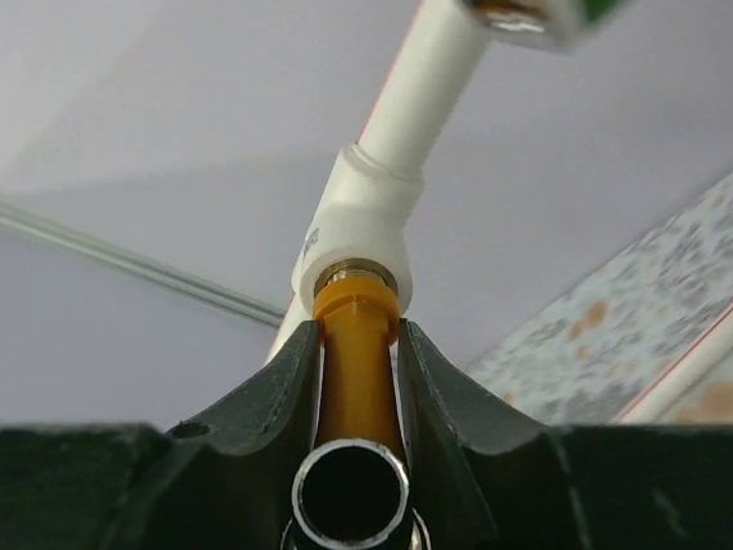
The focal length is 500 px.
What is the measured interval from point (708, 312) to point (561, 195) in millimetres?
202

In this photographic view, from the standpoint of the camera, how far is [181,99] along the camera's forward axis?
1.971ft

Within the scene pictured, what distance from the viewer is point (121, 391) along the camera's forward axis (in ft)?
2.56

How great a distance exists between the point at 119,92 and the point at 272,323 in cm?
45.2

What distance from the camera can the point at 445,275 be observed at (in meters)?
0.76

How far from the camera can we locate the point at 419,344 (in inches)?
4.88

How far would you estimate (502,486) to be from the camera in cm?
4.8

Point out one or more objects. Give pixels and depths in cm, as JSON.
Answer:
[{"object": "orange faucet", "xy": [358, 364], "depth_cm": 11.9}, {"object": "tee fitting", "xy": [360, 223], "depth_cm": 16.4}]

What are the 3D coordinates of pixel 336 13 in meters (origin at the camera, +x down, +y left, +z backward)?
(-0.253, 0.029, -0.483)

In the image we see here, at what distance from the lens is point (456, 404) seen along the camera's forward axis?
0.285ft

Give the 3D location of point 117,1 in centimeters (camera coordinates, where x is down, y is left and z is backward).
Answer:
(-28.3, 25.9, -51.7)

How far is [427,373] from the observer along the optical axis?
0.10m

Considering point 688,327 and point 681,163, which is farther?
point 681,163

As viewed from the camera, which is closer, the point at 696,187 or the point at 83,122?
the point at 696,187

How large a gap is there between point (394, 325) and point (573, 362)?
0.58 metres

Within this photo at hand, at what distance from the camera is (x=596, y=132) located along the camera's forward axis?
1.726 feet

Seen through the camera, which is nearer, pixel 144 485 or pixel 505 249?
pixel 144 485

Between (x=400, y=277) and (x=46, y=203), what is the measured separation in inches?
33.67
